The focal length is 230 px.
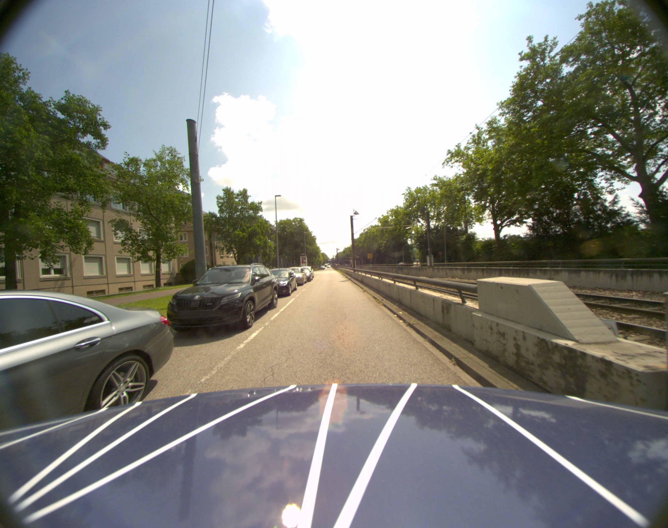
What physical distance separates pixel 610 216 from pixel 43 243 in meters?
40.0

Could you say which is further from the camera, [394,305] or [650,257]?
[650,257]

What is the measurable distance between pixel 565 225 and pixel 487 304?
1055 inches

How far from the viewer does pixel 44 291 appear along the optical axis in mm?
18622

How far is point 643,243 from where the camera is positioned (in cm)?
1681

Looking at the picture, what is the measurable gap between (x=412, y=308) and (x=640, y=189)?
22.1 m

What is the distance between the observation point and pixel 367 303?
9.72m

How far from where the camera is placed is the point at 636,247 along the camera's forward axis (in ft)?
55.2

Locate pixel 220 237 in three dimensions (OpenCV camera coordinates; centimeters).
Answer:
(-1967, -494, 4027)

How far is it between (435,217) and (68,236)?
179 ft

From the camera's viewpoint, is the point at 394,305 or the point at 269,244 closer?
the point at 394,305

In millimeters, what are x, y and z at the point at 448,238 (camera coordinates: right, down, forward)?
(21464, -5372, 44696)

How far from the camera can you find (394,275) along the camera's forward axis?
38462 millimetres

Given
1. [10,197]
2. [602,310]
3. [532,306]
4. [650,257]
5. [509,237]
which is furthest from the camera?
[509,237]

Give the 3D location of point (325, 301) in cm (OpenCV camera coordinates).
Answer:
(-43, 157, 1046)

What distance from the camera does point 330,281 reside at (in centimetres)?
2307

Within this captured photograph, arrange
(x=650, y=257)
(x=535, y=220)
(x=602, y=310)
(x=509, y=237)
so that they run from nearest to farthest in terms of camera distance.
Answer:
(x=602, y=310) → (x=650, y=257) → (x=535, y=220) → (x=509, y=237)

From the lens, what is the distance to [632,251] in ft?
54.7

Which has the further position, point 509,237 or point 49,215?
point 509,237

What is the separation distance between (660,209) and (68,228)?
35.3 m

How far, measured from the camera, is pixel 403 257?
218 feet

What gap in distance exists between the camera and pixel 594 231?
21172mm

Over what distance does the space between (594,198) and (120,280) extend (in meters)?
48.2
